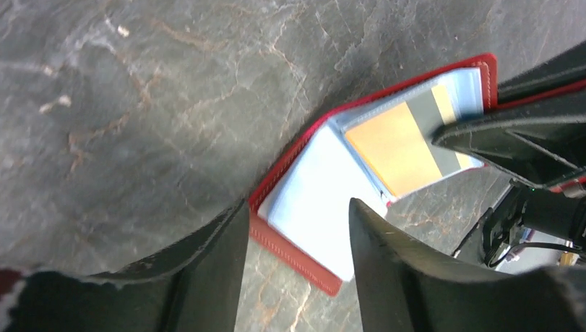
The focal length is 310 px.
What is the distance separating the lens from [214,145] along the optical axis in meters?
0.144

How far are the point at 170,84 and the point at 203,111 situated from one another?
17 millimetres

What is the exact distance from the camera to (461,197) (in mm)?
313

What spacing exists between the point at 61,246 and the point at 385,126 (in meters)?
0.152

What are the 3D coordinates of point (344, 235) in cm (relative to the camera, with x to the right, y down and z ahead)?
(3.3, 4.5, 20.0)

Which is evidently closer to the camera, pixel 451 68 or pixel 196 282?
pixel 196 282

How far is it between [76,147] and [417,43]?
8.18 inches

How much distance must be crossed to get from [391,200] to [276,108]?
110 mm

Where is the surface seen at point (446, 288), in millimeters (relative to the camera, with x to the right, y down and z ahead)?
(25, 20, 50)

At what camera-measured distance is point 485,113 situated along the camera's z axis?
0.164 m

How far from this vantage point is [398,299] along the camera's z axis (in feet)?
0.242

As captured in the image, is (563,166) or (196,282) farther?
(563,166)

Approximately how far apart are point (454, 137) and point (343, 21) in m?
0.087

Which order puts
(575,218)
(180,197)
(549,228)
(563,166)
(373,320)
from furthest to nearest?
(549,228) > (575,218) > (563,166) > (180,197) > (373,320)

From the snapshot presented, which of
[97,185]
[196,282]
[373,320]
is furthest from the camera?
[97,185]

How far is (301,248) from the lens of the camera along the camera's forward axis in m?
0.180

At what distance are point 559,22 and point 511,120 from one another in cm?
34.1

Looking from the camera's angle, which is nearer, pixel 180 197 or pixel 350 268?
pixel 180 197

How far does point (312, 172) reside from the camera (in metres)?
0.175

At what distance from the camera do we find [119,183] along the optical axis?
12.4cm

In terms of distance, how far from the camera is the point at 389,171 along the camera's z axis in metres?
0.192

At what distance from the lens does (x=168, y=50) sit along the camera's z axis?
0.406ft

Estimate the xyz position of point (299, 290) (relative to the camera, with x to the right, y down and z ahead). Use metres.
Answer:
(0.004, 0.080, 0.200)
